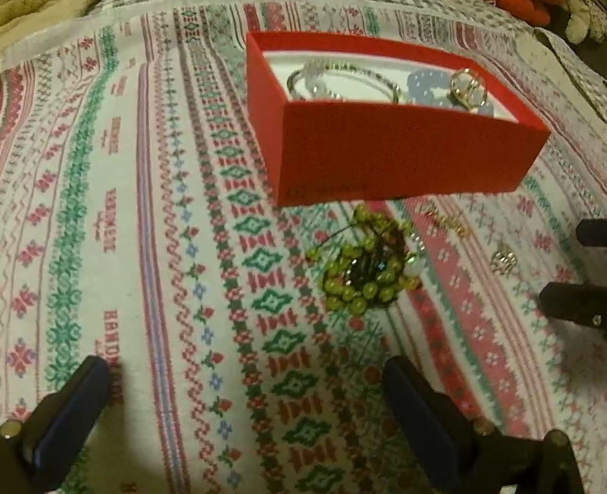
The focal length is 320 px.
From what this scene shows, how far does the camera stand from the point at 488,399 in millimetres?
114

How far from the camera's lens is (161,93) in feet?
0.652

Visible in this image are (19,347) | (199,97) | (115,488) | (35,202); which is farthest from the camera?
(199,97)

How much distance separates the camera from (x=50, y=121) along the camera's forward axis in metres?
0.187

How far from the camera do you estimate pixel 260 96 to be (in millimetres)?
150

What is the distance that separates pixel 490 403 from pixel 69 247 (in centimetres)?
21.1

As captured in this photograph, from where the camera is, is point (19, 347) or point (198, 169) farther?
point (198, 169)

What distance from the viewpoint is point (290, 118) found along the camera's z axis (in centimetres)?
11.5

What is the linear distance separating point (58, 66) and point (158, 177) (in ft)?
0.839

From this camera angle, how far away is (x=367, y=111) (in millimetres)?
120

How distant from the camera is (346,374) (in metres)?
0.113

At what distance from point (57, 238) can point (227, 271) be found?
94 millimetres

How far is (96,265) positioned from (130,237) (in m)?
0.021

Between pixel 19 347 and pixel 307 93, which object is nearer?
pixel 19 347

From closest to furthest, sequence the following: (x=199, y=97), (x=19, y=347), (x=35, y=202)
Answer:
(x=19, y=347) → (x=35, y=202) → (x=199, y=97)

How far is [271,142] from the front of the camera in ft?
0.469

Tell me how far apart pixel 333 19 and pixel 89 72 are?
27.9 cm

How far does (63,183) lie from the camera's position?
0.148 meters

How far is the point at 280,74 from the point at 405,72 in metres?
0.087

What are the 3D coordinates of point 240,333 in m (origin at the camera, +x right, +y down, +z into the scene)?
(-0.024, 0.033, 0.119)

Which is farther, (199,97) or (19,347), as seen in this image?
(199,97)

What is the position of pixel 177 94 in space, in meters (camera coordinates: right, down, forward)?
(-0.085, -0.112, 0.201)

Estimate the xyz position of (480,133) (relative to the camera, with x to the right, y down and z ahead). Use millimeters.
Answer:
(94, -59, 143)
